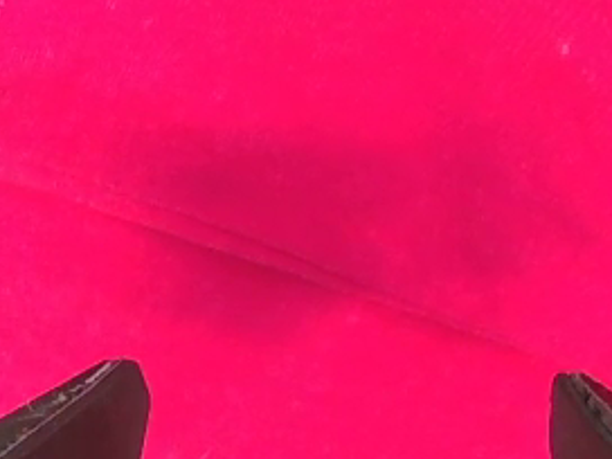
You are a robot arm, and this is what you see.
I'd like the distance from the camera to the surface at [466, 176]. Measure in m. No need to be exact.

0.18

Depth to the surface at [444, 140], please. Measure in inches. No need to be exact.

7

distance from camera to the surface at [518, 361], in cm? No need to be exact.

20

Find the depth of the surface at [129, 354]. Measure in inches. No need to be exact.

8

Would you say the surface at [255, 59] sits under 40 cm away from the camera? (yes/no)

Yes.

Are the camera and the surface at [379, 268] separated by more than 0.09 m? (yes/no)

Yes.

